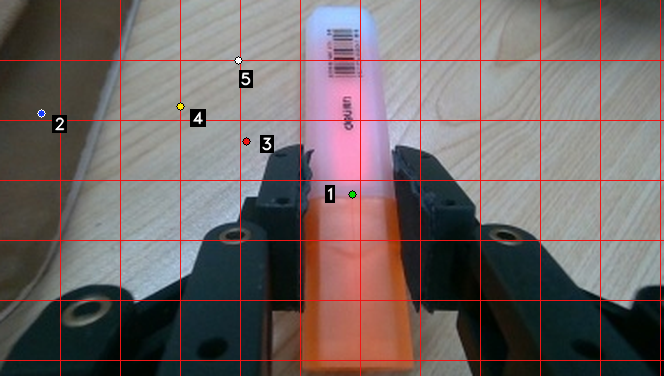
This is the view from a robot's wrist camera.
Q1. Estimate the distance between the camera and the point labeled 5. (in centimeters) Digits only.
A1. 14

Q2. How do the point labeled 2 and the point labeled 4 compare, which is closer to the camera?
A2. point labeled 2

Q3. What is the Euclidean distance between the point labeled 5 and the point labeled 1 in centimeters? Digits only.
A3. 8

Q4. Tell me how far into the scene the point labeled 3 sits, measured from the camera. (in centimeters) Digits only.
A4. 13

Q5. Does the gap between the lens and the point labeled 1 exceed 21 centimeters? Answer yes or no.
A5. No

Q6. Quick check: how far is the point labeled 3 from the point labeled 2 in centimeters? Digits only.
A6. 6

